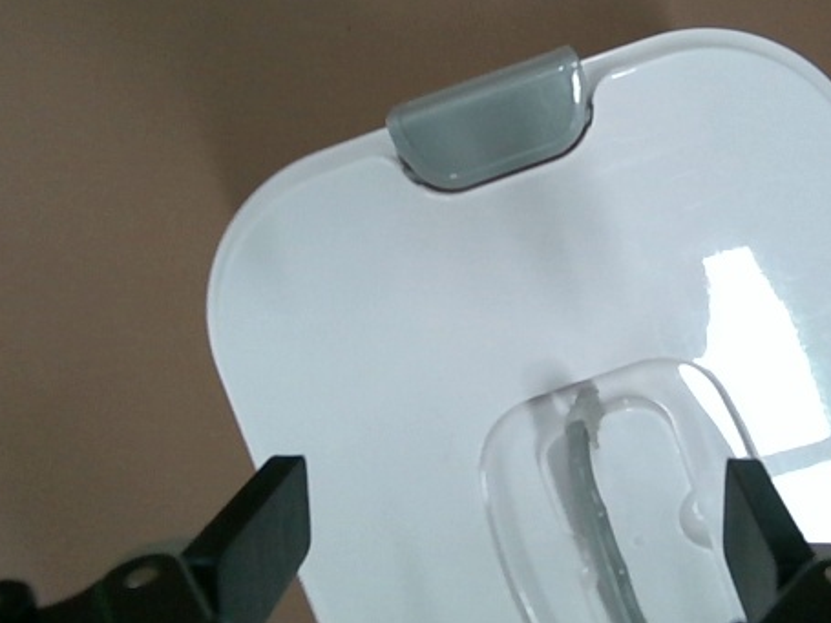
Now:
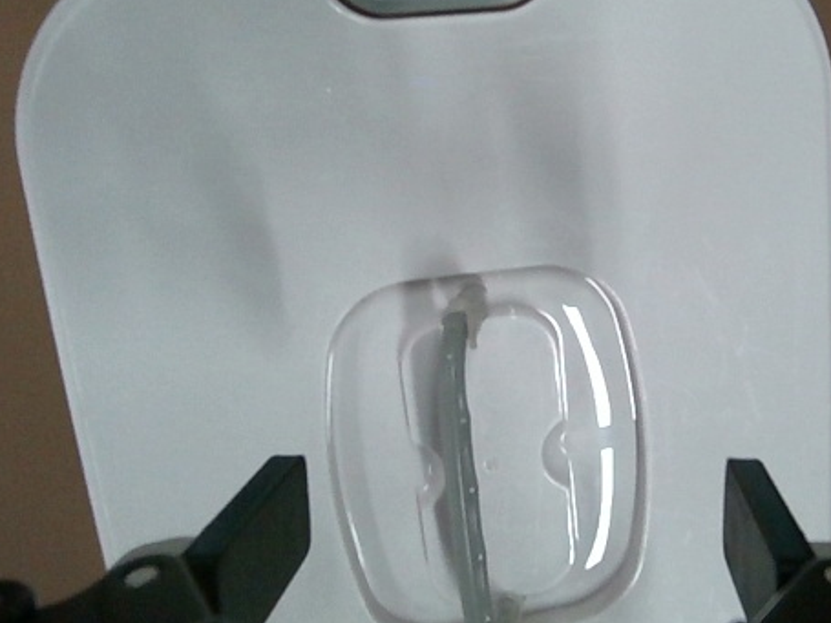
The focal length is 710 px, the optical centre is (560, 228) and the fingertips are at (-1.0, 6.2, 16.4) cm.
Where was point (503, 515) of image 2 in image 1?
[659, 585]
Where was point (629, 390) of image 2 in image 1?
[745, 452]
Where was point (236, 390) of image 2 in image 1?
[413, 515]
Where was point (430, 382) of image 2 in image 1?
[567, 481]
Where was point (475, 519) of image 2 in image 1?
[630, 595]
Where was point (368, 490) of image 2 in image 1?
[537, 581]
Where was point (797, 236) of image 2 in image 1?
out of view
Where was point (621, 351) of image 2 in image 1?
[729, 419]
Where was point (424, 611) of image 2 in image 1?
out of view
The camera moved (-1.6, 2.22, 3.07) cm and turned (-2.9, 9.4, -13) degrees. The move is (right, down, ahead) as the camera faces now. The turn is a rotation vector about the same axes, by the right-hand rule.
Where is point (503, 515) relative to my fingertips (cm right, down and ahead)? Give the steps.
In image 1: (659, 585)
Lens distortion: small
With the camera's turn undone = (659, 585) rotated by (2.9, -9.4, 13) degrees = (465, 541)
Shift in x = 465 - 503 = -38 px
Pixels from centre = 465 - 560 = -95 px
Depth = (focal length * move right - pixels from centre * move ahead) / shift = (710 * (-1.6) - (-95) * 3.07) / (-38) = (-1136 - (-291.65)) / (-38) = -844.35 / (-38) = 22.2 cm
Right of the camera = (x - centre x) * depth / focal length = (503 - 560) * 22.2 / 710 = -1.8 cm
Down from the camera = (y - centre y) * depth / focal length = (515 - 228) * 22.2 / 710 = 9.0 cm
From the fingertips = (right, down, depth) - fingertips = (-1.8, 9.0, 22.2) - (-1.0, 6.2, 16.4) = (-0.8, 2.8, 5.8) cm
Between the fingers? no
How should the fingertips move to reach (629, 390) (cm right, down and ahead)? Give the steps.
In image 1: (745, 452)
Lens distortion: small
With the camera's turn undone = (745, 452) rotated by (2.9, -9.4, 13) degrees = (575, 430)
Shift in x = 575 - 629 = -54 px
Pixels from centre = 575 - 560 = 15 px
Depth = (focal length * move right - pixels from centre * move ahead) / shift = (710 * (-1.6) - 15 * 3.07) / (-54) = (-1136 - 46.05) / (-54) = -1182.05 / (-54) = 21.9 cm
Right of the camera = (x - centre x) * depth / focal length = (629 - 560) * 21.9 / 710 = 2.1 cm
Down from the camera = (y - centre y) * depth / focal length = (390 - 228) * 21.9 / 710 = 5.0 cm
From the fingertips = (right, down, depth) - fingertips = (2.1, 5.0, 21.9) - (-1.0, 6.2, 16.4) = (3.1, -1.2, 5.5) cm
Between the fingers? no
